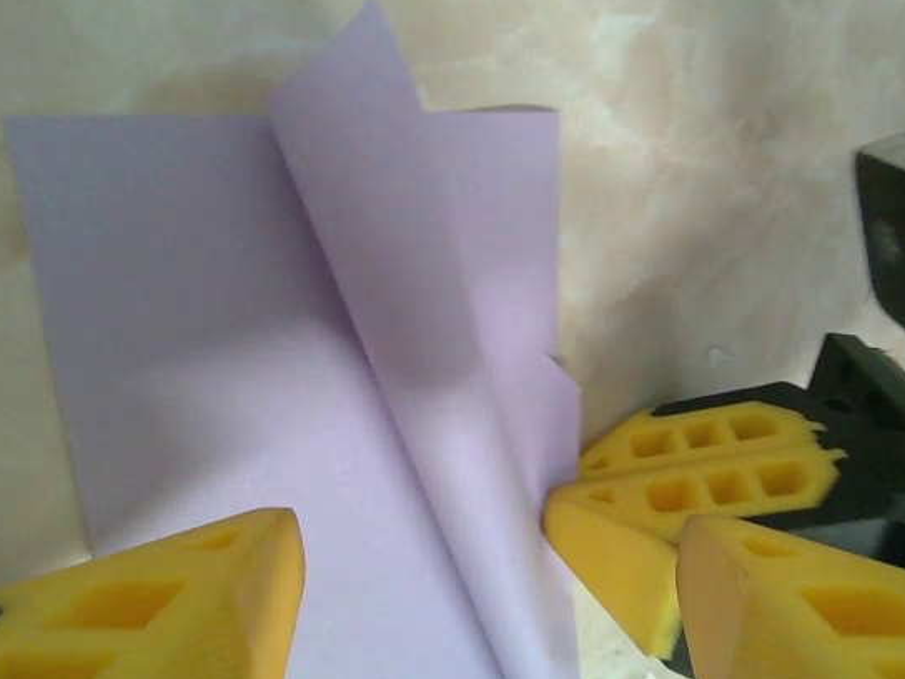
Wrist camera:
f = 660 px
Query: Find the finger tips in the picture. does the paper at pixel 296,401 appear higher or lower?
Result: Higher
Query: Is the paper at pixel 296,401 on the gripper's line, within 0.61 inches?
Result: Nope
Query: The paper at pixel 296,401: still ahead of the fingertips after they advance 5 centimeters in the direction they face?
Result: Nope
